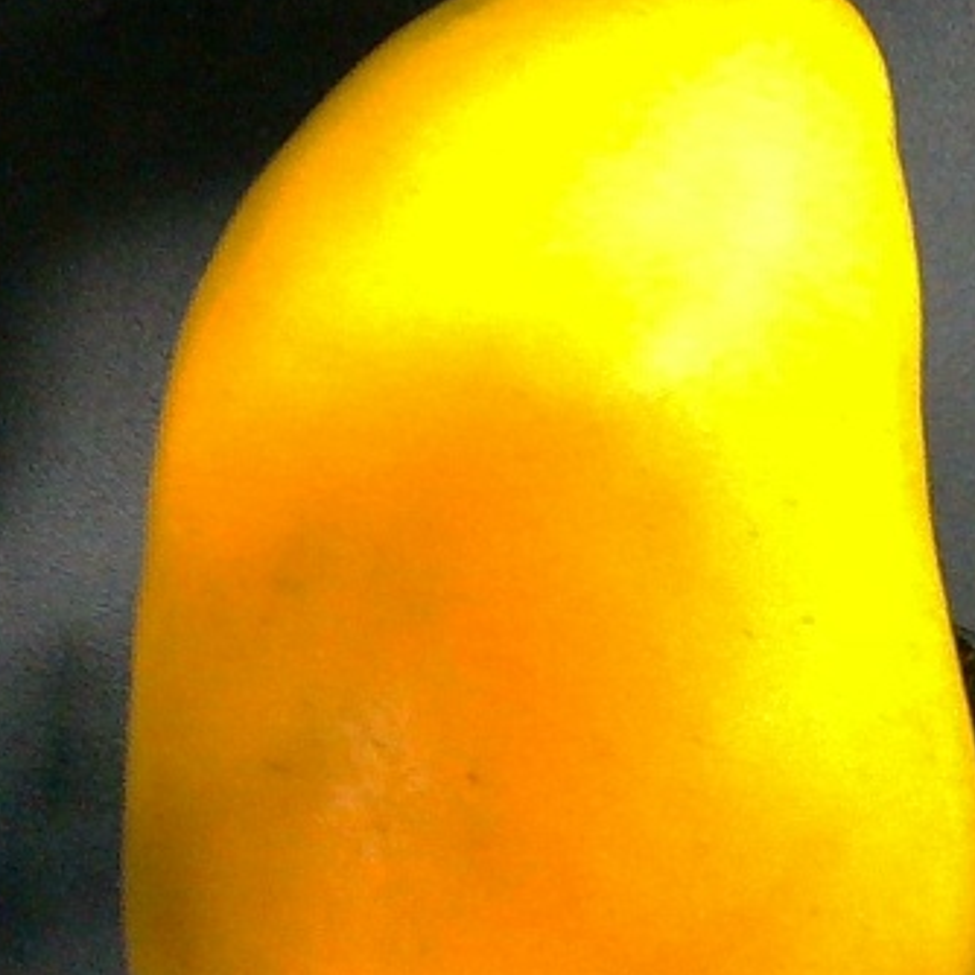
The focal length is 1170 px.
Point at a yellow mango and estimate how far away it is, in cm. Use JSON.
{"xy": [561, 559], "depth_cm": 7.0}
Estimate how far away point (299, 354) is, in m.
0.076
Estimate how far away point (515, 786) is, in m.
0.069
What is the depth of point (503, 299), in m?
0.072
